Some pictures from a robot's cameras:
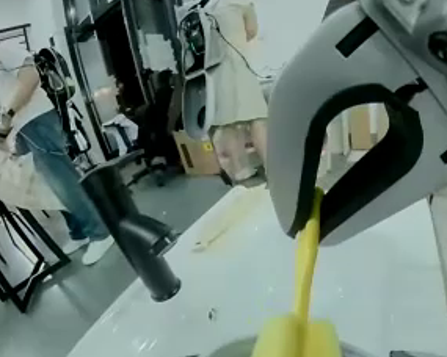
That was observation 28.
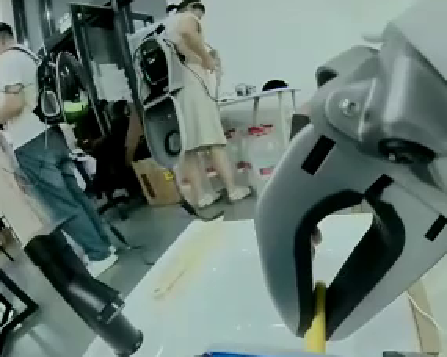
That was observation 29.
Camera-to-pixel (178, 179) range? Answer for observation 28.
2.60 metres
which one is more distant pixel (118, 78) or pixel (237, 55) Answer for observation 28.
Pixel (118, 78)
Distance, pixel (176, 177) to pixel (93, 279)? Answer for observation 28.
1.46 metres
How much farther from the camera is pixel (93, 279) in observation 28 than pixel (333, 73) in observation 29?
1.25 metres
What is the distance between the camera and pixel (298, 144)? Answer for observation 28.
0.10 metres
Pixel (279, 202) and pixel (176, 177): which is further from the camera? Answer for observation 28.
Pixel (176, 177)
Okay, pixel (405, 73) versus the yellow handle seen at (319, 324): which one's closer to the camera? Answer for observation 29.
Pixel (405, 73)
